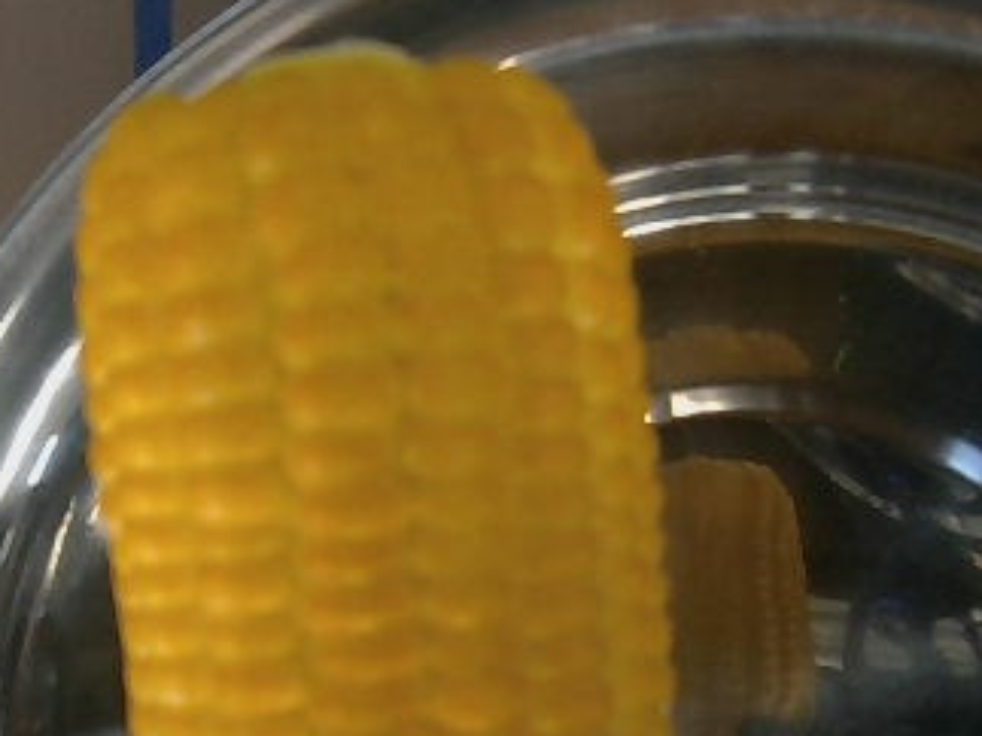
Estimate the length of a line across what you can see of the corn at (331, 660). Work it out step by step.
Real size ≈ 4.6 cm
Edge pixels: (129, 681), (664, 627)
Size in the image = √((664 - 129)² + (681 - 627)²) = 538 px
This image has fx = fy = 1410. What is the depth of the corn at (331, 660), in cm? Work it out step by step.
Distance = focal length × real size / size in the image = 1410 × 4.6 / 538 = 12.1 cm
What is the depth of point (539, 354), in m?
0.112
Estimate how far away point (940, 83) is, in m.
0.171
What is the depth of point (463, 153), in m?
0.113
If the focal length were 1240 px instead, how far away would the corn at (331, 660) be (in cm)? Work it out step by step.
Distance = focal length × real size / size in the image = 1240 × 4.6 / 538 = 10.6 cm
